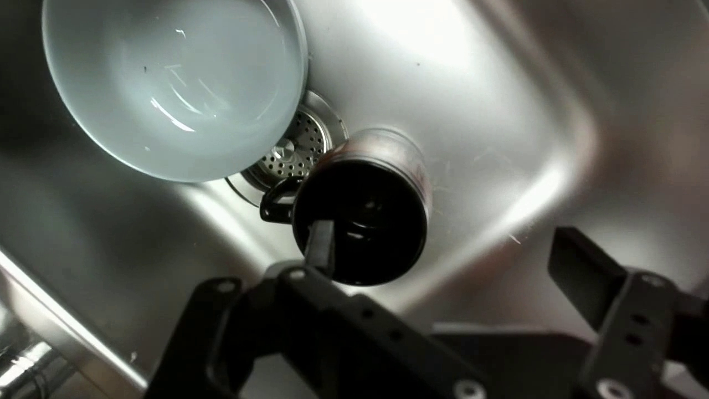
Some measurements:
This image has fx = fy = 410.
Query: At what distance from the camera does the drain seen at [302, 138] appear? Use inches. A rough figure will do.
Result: I'd estimate 14 in.
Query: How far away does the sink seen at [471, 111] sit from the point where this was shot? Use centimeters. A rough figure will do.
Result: The depth is 33 cm.
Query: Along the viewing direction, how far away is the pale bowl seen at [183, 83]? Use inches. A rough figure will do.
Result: Roughly 13 in.
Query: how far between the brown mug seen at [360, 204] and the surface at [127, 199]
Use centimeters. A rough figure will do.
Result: I'd say 21 cm.
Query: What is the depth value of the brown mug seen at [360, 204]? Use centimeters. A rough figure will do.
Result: It's about 26 cm away.
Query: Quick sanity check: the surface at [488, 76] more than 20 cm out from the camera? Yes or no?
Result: yes
